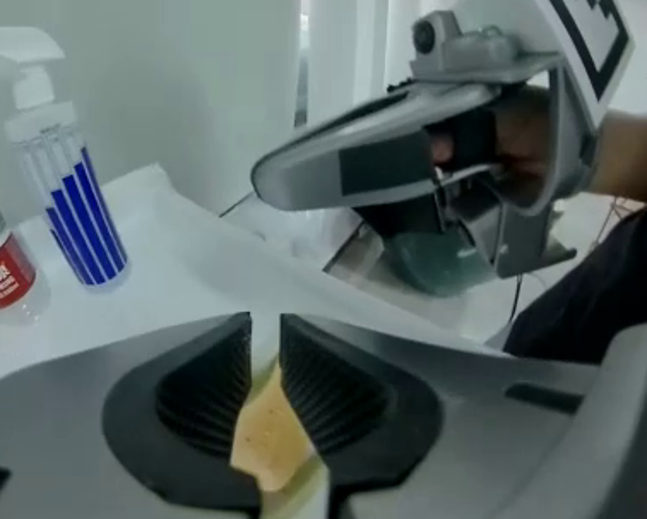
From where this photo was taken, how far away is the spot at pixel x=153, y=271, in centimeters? 23.5 cm
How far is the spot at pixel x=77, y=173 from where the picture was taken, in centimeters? 13.3 cm
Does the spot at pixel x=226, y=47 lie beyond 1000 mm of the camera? no
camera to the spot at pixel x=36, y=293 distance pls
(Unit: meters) 0.157 m
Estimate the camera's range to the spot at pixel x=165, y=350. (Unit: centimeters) 7.2 cm
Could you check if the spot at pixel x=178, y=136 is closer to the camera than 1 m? yes
